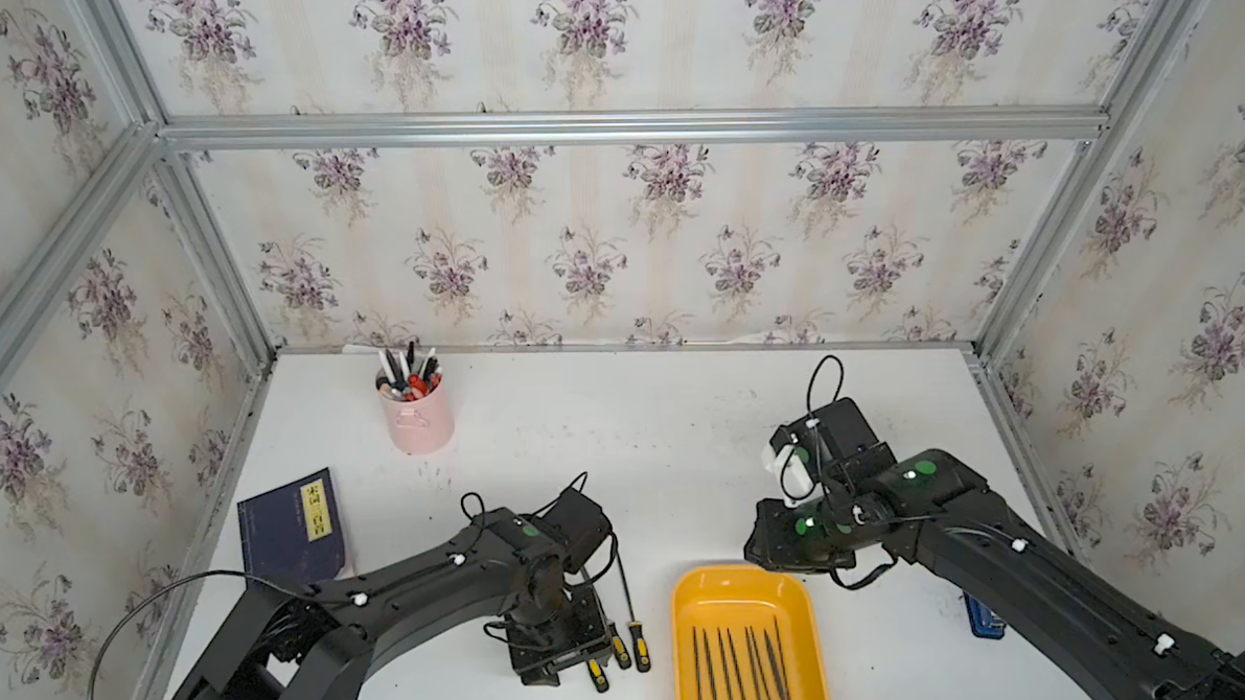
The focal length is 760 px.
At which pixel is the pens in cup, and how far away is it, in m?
(405, 377), 1.061 m
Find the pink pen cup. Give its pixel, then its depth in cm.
(423, 424), 103.8 cm
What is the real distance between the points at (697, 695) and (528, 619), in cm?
26.7
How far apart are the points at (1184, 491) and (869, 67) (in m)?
0.628
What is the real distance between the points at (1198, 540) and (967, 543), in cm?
54.4
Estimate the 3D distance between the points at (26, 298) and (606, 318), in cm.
75.4
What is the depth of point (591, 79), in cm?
95.0
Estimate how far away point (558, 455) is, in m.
1.112
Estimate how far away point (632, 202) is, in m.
1.079
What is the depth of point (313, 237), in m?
1.107
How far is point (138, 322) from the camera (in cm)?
95.9
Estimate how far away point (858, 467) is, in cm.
64.0
